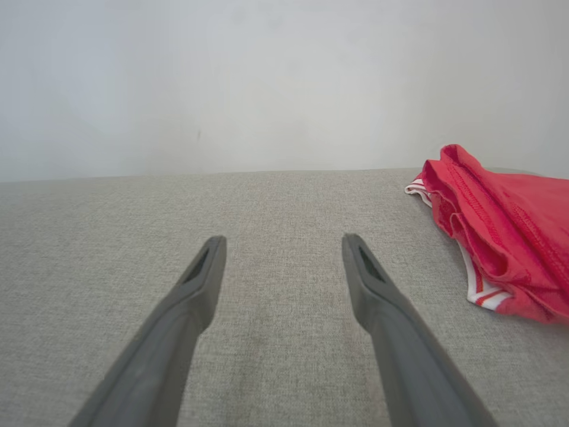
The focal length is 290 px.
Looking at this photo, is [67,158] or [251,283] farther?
[67,158]

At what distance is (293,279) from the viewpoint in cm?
18.9

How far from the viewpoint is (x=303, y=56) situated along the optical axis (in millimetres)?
434

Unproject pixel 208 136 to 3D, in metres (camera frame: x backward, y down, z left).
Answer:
(-0.515, -0.135, 0.134)

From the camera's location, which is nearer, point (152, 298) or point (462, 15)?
point (152, 298)

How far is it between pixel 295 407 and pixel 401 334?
8.3 centimetres

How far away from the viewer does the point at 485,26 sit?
1.278 feet

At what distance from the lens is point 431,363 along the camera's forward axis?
0.197 ft

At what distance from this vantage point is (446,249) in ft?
0.674

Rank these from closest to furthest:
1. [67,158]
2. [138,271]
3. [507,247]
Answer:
[507,247], [138,271], [67,158]

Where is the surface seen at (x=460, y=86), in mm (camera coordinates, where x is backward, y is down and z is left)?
(-434, -196, -273)

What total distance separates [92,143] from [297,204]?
1.551ft

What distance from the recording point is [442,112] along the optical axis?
456 mm

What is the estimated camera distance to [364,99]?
0.457m

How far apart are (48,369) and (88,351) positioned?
19 millimetres

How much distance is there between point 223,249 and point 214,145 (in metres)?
0.450

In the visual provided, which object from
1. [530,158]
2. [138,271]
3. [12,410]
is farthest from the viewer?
[530,158]

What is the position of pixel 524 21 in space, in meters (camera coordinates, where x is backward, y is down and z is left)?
(-0.380, -0.271, -0.339)

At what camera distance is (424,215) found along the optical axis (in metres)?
0.246

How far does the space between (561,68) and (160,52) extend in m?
0.614

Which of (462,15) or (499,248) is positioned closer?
(499,248)

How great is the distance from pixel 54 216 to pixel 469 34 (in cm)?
56.3

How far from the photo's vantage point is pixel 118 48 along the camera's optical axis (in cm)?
45.1
